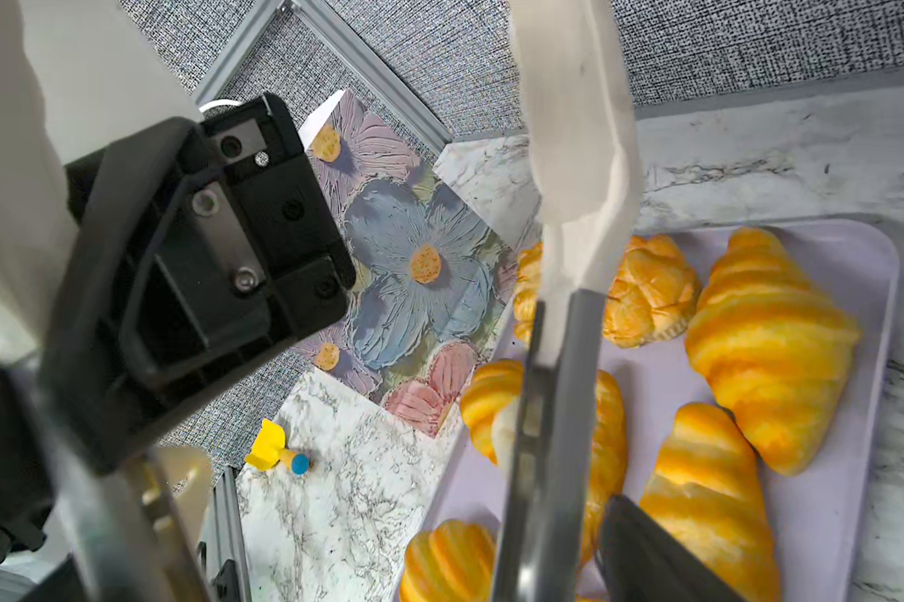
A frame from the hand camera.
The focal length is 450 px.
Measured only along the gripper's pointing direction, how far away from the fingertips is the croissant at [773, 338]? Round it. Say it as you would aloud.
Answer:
six inches
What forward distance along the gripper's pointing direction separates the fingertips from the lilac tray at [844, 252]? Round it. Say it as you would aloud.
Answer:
seven inches
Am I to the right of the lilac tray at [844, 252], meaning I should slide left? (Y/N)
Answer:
N
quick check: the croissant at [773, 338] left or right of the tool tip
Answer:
right
